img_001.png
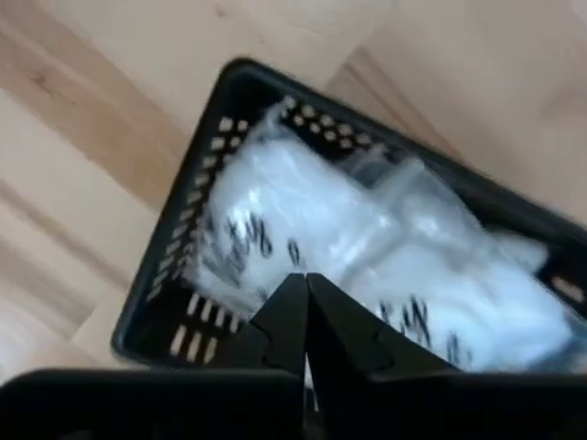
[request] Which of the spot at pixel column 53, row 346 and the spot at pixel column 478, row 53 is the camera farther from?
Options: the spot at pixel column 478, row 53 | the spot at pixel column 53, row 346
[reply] the spot at pixel column 53, row 346
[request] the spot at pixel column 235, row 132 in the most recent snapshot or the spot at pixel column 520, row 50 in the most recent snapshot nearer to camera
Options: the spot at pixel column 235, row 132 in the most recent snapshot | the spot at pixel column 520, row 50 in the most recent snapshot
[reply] the spot at pixel column 235, row 132 in the most recent snapshot
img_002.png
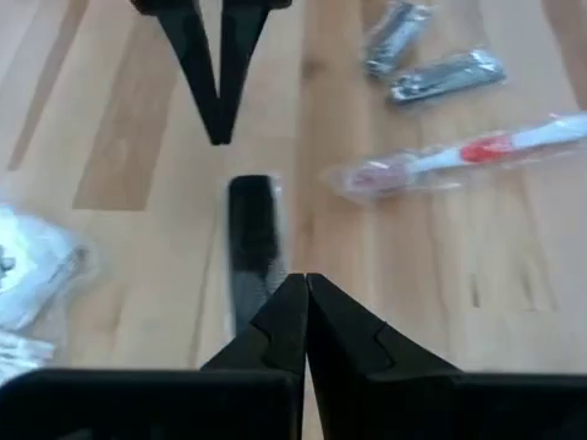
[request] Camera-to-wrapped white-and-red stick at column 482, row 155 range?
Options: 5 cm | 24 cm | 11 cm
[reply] 24 cm
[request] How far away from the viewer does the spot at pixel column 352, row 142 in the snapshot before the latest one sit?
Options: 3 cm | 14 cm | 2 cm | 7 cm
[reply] 14 cm
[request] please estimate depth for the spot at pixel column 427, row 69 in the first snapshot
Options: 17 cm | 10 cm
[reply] 17 cm
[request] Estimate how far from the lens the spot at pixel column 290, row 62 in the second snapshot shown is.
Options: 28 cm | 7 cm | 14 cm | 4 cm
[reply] 28 cm
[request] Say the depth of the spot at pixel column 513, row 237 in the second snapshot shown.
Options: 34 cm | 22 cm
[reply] 22 cm
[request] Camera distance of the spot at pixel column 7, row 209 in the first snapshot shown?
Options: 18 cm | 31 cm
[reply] 18 cm
